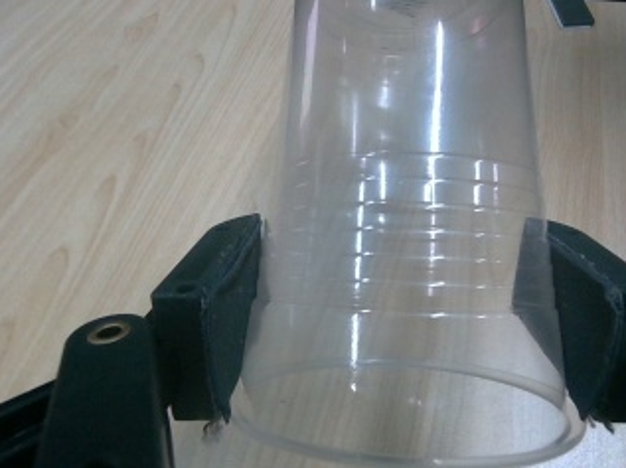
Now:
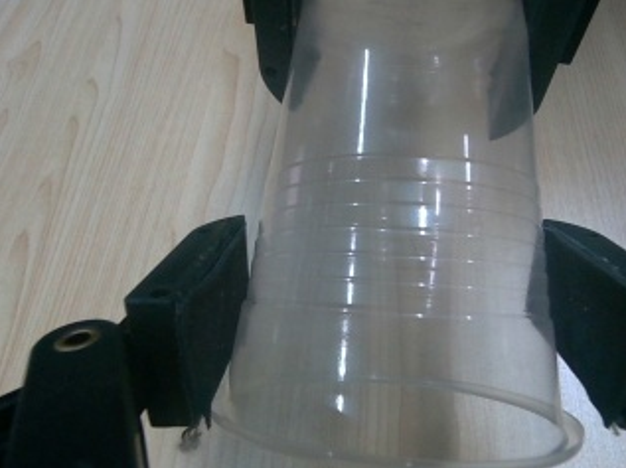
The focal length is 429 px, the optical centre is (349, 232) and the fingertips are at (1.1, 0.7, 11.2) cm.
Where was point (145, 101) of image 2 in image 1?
[247, 83]
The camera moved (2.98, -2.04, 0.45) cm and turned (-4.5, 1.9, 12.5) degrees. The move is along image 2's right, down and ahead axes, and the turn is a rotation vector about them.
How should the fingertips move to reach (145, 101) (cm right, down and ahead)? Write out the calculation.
In image 1: (247, 83)
Lens distortion: small
Corrected for the turn = (247, 83) rotated by (4.5, -1.9, -12.5) degrees = (194, 71)
Parallax in x = 194 − 145 = 49 px
Pixels from centre = 194 − 349 = -155 px
Depth = (focal length × move right − pixels from centre × move ahead) / parallax = (429 × 2.98 − (-155) × 0.45) / 49 = (1278.42 − (-69.75)) / 49 = 1348.17 / 49 = 27.5 cm
Right of the camera ≈ -13.3 cm
Down from the camera ≈ -8.5 cm
From the fingertips = (right, down, depth) − fingertips = (-13.3, -8.5, 27.5) − (1.1, 0.7, 11.2) = (-14.4, -9.2, 16.3) cm
Between the fingers? no
